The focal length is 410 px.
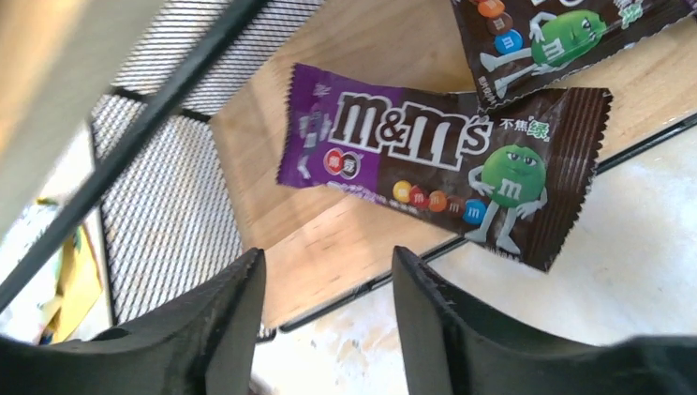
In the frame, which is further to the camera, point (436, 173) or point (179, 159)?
point (179, 159)

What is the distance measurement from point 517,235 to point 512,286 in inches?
1.44

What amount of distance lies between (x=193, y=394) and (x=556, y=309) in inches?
5.64

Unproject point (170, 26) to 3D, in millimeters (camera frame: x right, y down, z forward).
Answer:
(-96, -91, 214)

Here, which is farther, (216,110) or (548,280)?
(216,110)

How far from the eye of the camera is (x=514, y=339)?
0.234 feet

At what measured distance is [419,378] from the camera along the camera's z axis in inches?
4.10

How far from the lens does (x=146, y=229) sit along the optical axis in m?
0.359

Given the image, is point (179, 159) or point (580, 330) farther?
point (179, 159)

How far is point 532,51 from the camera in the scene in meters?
0.143

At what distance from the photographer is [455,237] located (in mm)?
182

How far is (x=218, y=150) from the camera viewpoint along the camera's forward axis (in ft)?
0.921

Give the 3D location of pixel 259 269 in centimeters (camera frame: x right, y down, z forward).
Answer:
(-2.9, 2.4, 13.3)

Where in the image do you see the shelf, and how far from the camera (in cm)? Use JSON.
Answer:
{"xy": [167, 216], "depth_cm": 34.0}

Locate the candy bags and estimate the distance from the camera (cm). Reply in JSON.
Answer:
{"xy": [438, 173], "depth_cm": 16.4}

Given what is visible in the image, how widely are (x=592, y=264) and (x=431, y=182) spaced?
0.069 metres

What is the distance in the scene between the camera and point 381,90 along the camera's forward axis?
18.1 cm

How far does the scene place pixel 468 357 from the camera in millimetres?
67

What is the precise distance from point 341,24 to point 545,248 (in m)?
0.155
